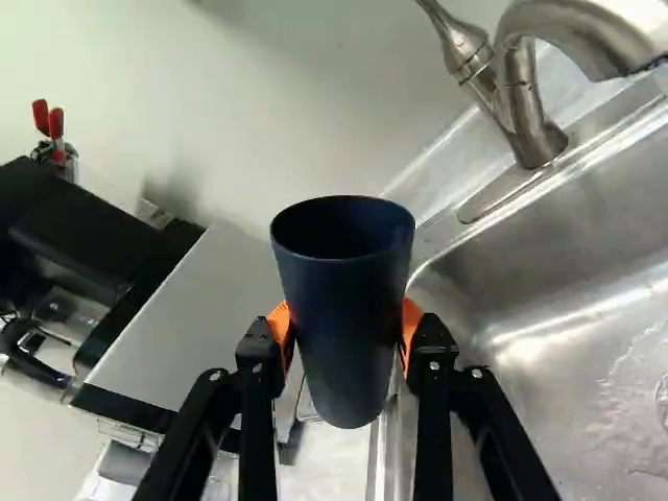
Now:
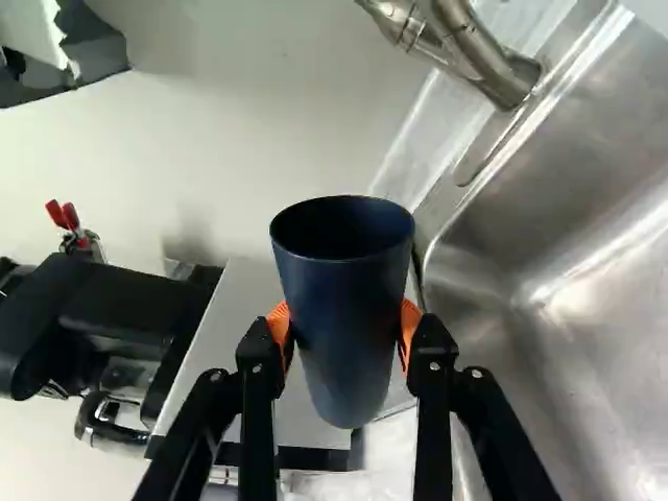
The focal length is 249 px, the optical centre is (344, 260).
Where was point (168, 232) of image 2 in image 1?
[153, 175]
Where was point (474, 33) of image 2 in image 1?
[528, 92]
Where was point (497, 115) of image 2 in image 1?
[515, 170]
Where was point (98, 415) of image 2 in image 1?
[20, 344]
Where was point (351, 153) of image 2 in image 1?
[369, 158]
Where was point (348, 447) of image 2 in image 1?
[286, 441]
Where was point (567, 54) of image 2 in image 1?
[593, 139]
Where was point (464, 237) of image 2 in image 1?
[451, 270]
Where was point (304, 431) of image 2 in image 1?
hidden
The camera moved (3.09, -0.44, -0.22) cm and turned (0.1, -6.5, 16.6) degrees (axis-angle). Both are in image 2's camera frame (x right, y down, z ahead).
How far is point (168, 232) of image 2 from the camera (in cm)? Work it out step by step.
Same point in image 1: (153, 175)
Lens distortion: small
Without the rotation = (153, 175) rotated by (-0.1, 6.5, -16.6) degrees = (180, 232)
Disparity in x = 180 - 168 = 12 px
Pixels from centre = 180 - 344 = -164 px
Depth = (focal length * move right - pixels from centre * move ahead) / disparity = (249 * 3.09 - (-164) * (-0.22)) / 12 = (769.41 - 36.08) / 12 = 733.33 / 12 = 61.1 cm
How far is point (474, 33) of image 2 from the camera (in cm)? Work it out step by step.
Same point in image 1: (528, 92)
Lens distortion: small
Without the rotation = (528, 92) rotated by (-0.1, 6.5, -16.6) degrees = (512, 25)
Disparity in x = 512 - 474 = 38 px
Pixels from centre = 512 - 344 = 168 px
Depth = (focal length * move right - pixels from centre * move ahead) / disparity = (249 * 3.09 - 168 * (-0.22)) / 38 = (769.41 - (-36.96)) / 38 = 806.37 / 38 = 21.2 cm
